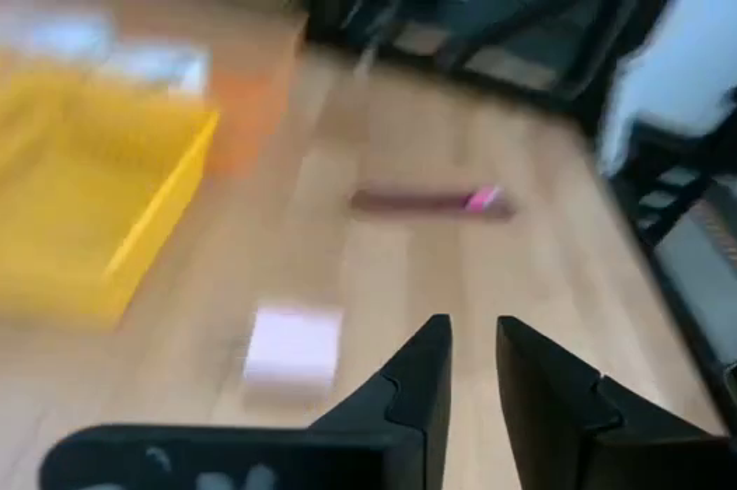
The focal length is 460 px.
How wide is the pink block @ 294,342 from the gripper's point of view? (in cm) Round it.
Best guess: 4 centimetres.
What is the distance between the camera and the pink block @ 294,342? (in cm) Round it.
I'd estimate 22 centimetres.
